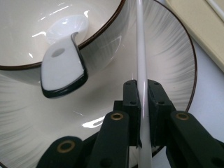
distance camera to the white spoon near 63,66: 59 mm
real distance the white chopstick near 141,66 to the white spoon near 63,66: 59 mm
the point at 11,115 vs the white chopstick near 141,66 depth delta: 35 mm
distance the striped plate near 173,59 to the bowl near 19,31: 133 mm
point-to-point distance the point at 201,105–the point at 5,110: 168 mm
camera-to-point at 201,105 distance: 122 mm
